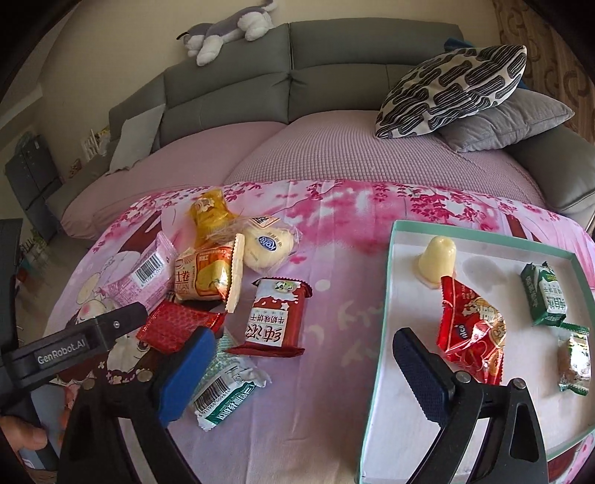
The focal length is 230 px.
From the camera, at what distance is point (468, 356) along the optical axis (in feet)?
0.40

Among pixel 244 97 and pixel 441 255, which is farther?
pixel 244 97

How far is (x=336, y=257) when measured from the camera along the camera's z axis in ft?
0.77

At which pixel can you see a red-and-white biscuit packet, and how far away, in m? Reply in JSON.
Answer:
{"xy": [277, 317], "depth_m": 0.174}

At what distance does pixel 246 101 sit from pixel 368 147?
69.5 centimetres

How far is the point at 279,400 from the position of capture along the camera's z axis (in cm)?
14.9

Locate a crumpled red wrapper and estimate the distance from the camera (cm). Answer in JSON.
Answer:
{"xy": [474, 331], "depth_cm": 11.1}

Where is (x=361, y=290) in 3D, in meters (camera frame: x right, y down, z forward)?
(0.055, 0.025, 0.204)

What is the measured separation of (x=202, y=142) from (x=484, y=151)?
0.89m

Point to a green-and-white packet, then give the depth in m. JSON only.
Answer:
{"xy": [228, 387], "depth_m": 0.137}

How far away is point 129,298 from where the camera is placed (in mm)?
192

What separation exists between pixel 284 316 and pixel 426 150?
1.333 ft

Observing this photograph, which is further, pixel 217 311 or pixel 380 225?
pixel 380 225

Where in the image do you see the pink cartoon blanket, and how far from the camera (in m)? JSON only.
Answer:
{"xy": [334, 223], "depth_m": 0.270}

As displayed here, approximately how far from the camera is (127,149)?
87.1 cm

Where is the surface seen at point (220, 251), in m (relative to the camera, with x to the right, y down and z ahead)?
(-0.071, -0.010, 0.191)

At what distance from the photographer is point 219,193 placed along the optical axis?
30.8cm

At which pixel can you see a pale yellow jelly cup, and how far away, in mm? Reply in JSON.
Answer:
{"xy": [437, 258], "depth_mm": 178}

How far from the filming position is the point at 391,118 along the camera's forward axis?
39.1cm

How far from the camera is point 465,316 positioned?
12.2 cm

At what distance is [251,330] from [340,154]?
0.36 m

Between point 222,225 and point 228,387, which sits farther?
point 222,225
